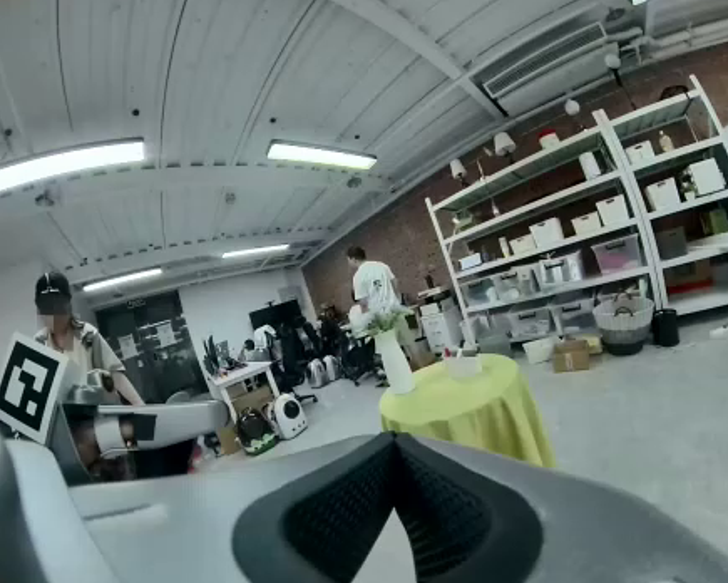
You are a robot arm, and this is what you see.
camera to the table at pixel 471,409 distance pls Close to 1.8ft.
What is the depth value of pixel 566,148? The camera is 5.5ft from pixel 566,148.
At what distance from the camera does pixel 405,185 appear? It's about 11.7ft away.
